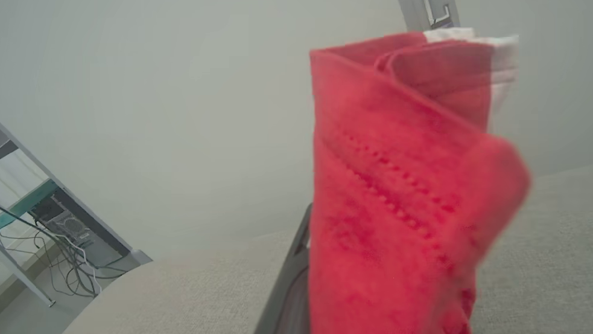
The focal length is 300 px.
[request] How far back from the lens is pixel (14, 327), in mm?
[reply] Roughly 1386 mm.
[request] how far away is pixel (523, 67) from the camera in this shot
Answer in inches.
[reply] Roughly 17.0 in.
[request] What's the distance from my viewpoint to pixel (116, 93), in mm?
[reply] Roughly 663 mm.
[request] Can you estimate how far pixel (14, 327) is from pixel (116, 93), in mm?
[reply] Roughly 1467 mm.
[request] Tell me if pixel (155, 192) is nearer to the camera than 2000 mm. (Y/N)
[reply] Y.
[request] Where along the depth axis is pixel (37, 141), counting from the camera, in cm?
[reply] Roughly 80.3 cm.
